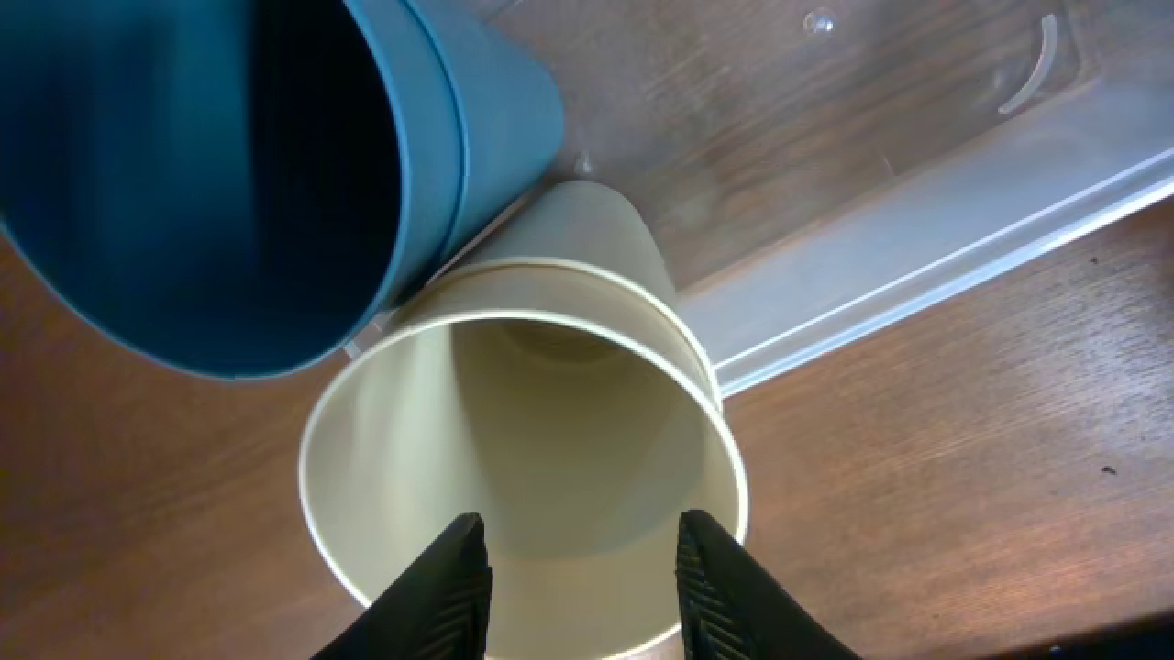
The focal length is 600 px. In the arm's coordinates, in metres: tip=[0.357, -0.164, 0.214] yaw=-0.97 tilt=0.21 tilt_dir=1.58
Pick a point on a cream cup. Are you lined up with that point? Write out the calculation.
Cream cup: at (523, 440)
Where the gripper would land: (665, 255)
Gap right in the picture ≈ -0.037 m
Gap up in the picture ≈ -0.038 m
Picture right, in the arm's axes = (cos(yaw), sin(yaw)) = (cos(-0.97), sin(-0.97)) = (0.565, -0.825)
Picture up, in the arm's axes = (-sin(yaw), cos(yaw)) = (0.825, 0.565)
Move = gap right * picture right + gap up * picture up = -0.037 * (0.565, -0.825) + (-0.038) * (0.825, 0.565) = (-0.052, 0.009) m
New position = tip + move = (0.357, -0.164) + (-0.052, 0.009) = (0.305, -0.155) m
Distance to move = sqrt((-0.052)^2 + 0.009^2) = 0.053 m
Lined up (within 0.02 m)? 0.053 >= 0.02, so no
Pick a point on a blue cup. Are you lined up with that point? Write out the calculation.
Blue cup: at (222, 167)
Where the gripper would land: (665, 255)
Gap right in the picture ≈ -0.108 m
Gap up in the picture ≈ 0.052 m
Picture right, in the arm's axes = (cos(yaw), sin(yaw)) = (cos(-0.97), sin(-0.97)) = (0.565, -0.825)
Picture up, in the arm's axes = (-sin(yaw), cos(yaw)) = (0.825, 0.565)
Move = gap right * picture right + gap up * picture up = -0.108 * (0.565, -0.825) + 0.052 * (0.825, 0.565) = (-0.018, 0.118) m
New position = tip + move = (0.357, -0.164) + (-0.018, 0.118) = (0.339, -0.046) m
Distance to move = sqrt((-0.018)^2 + 0.118^2) = 0.119 m
Lined up (within 0.02 m)? 0.119 >= 0.02, so no
